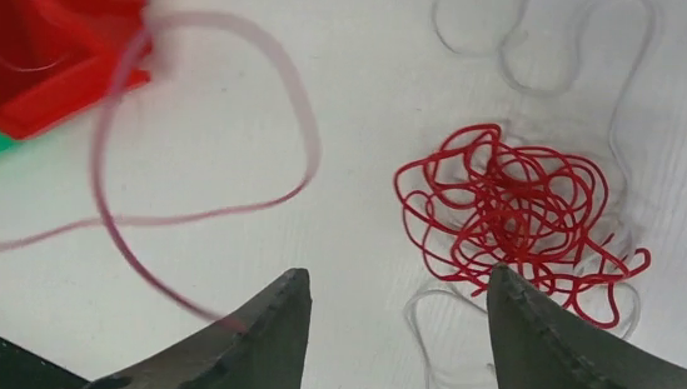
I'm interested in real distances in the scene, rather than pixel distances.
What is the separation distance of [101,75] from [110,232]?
128 millimetres

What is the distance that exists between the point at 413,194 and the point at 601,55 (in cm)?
12.5

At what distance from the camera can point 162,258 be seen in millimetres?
402

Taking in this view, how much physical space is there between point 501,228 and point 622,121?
0.084 metres

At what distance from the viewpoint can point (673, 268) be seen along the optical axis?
26.1 centimetres

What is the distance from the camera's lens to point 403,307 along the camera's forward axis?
32.9 cm

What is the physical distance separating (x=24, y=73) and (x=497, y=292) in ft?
1.270

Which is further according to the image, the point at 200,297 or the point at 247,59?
the point at 200,297

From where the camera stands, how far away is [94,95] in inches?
14.09

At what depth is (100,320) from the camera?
0.439 meters

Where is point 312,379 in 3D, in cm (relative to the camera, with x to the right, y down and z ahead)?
(-2.0, 12.6, 36.6)

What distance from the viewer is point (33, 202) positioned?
447mm

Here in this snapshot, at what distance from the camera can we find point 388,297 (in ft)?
1.089

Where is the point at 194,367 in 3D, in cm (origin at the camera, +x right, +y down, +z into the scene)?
(-2.2, 2.6, 8.4)

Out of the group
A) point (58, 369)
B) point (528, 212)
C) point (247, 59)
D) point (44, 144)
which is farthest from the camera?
point (58, 369)

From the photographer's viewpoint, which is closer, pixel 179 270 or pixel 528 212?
pixel 528 212

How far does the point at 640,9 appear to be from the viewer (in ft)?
0.824

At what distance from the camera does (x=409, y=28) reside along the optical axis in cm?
30.1

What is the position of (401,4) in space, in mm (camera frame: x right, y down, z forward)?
(33, -105, 300)

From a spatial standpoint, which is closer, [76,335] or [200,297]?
[200,297]

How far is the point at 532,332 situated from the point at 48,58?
0.414m

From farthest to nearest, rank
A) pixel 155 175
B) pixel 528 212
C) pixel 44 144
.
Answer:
1. pixel 44 144
2. pixel 155 175
3. pixel 528 212

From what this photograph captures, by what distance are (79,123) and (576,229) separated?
34.8 cm
